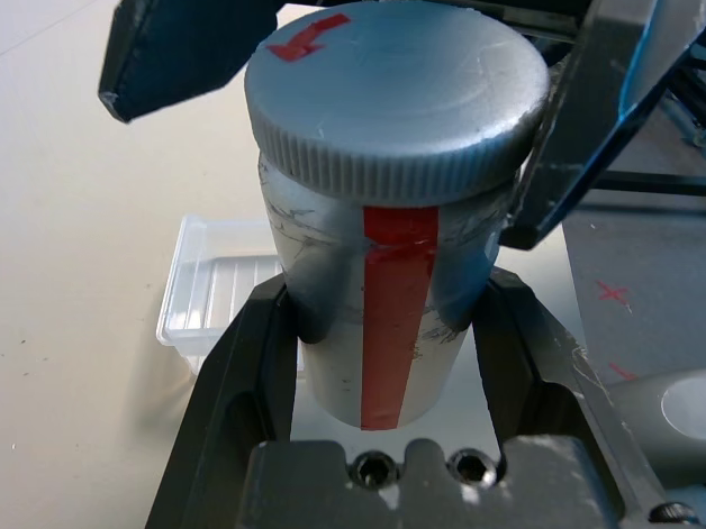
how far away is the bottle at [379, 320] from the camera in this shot 3.6 in
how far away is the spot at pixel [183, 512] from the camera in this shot 2.4 in
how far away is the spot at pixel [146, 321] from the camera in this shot 10.2 in
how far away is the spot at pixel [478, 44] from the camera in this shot 3.0 in
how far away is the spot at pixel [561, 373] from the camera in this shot 3.1 in
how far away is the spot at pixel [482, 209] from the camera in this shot 2.9 in
